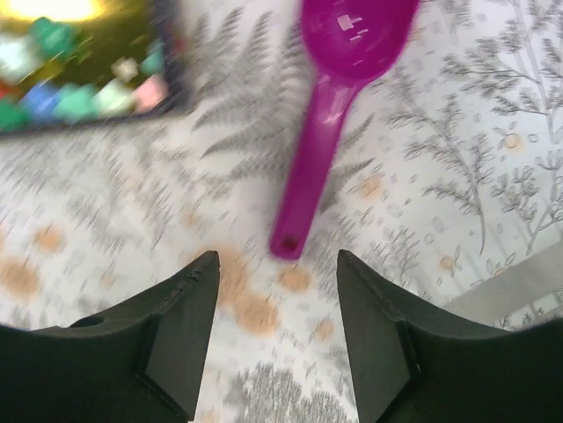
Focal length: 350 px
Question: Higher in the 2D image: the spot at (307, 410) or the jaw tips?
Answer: the jaw tips

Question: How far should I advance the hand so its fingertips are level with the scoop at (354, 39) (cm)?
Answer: approx. 10.4 centimetres

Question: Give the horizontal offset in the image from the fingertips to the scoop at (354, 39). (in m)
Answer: 0.039 metres to the right

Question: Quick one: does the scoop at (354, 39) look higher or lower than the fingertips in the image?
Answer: higher

